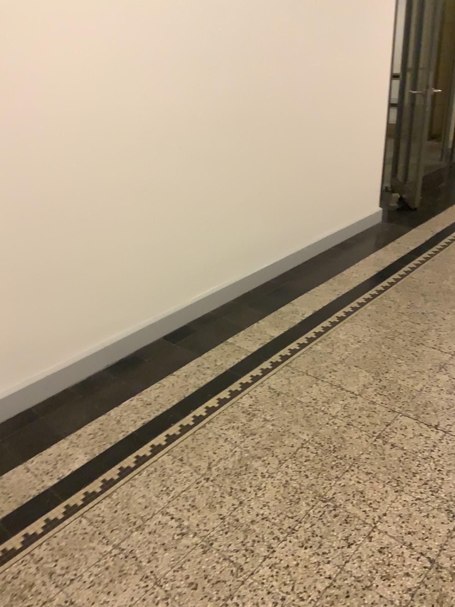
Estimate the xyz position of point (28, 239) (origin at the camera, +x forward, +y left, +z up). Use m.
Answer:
(2.19, 0.86, 0.25)

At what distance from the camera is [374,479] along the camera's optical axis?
186 cm

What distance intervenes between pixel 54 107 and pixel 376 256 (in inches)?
103

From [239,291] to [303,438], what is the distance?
1438mm

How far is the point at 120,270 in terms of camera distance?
261 cm

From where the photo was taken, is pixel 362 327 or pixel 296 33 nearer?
pixel 362 327

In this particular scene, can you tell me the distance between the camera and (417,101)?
171 inches

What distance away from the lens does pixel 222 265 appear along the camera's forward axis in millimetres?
3193

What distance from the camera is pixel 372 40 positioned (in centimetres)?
374

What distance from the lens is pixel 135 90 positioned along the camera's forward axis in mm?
2369

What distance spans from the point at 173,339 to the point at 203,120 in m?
1.21

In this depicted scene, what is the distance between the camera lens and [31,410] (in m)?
2.33

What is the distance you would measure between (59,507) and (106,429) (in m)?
0.42

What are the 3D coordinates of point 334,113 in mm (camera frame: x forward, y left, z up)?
(3635, -772, 1313)

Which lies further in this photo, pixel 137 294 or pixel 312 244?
pixel 312 244

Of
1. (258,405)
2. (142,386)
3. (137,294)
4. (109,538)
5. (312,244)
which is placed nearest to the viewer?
(109,538)

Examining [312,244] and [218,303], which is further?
[312,244]

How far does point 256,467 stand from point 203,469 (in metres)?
0.20

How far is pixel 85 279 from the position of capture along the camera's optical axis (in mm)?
2461

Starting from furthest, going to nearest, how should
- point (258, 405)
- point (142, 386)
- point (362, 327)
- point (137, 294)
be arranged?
point (362, 327)
point (137, 294)
point (142, 386)
point (258, 405)

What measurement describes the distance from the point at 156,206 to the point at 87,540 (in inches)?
63.9

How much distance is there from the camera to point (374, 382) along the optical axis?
241 cm

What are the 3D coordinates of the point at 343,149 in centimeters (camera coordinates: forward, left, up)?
(386, -89, 112)
